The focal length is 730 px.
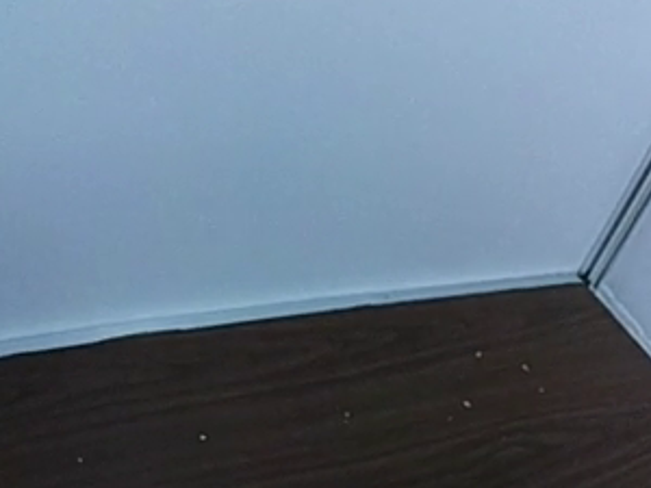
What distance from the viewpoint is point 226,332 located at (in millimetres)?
737

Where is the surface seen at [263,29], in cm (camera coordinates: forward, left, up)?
(60.4, 5.6, 18.1)

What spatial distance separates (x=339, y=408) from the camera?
688mm

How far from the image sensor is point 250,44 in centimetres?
60.9

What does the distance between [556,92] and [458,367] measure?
331 mm

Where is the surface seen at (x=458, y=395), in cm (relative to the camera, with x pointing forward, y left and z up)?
(74.2, -13.9, -15.9)

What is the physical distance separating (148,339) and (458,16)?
1.407 ft

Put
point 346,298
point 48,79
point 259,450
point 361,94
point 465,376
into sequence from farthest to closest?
point 346,298 → point 465,376 → point 361,94 → point 259,450 → point 48,79

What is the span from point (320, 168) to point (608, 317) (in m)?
0.484

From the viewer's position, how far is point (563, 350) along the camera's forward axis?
85.4cm

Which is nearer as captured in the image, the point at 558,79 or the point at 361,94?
the point at 361,94

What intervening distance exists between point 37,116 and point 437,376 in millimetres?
475

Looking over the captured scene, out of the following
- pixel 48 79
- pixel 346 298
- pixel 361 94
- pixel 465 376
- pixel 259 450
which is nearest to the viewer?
pixel 48 79

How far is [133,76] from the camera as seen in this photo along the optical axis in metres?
0.579

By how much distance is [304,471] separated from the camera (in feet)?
2.021

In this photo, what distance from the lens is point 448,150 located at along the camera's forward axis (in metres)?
0.781

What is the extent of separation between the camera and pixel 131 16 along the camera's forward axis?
1.795ft

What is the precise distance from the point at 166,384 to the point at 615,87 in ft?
1.993

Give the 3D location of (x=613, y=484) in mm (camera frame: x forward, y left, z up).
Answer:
(685, -297, -247)

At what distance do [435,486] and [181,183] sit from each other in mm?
363

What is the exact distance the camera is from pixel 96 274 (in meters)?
0.678

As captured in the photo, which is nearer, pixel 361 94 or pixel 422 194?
pixel 361 94

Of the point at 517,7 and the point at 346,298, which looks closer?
the point at 517,7
